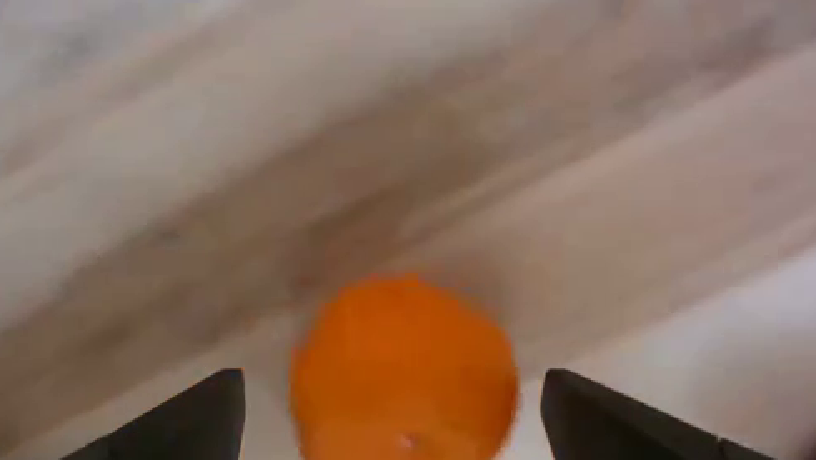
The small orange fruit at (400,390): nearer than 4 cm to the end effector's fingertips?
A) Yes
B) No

A) Yes

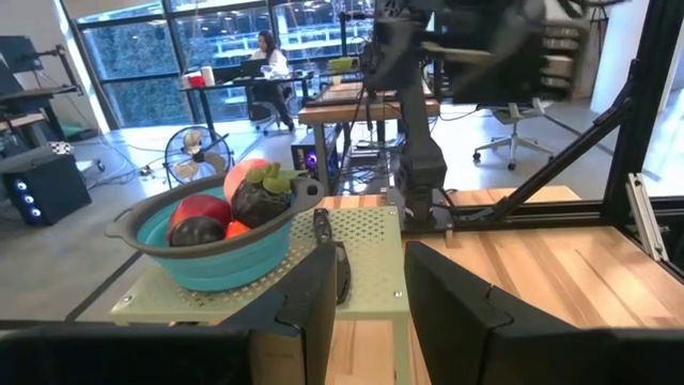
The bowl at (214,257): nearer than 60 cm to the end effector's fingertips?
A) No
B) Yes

B) Yes

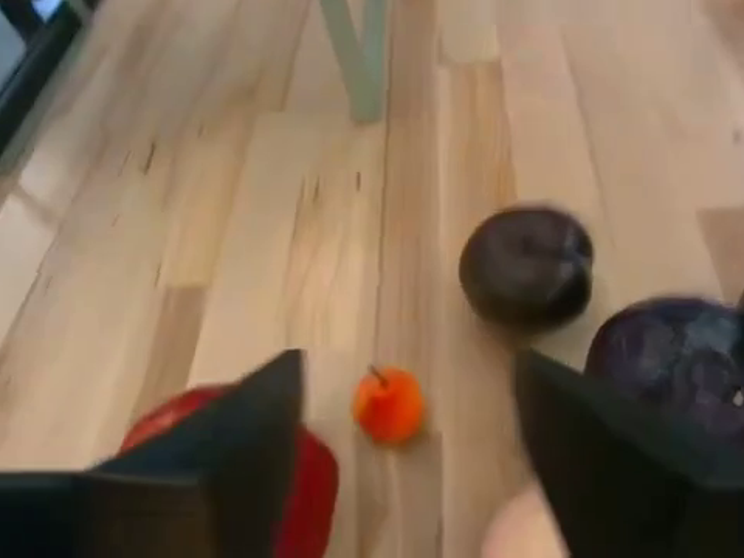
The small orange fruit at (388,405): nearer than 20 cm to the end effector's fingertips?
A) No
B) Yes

B) Yes

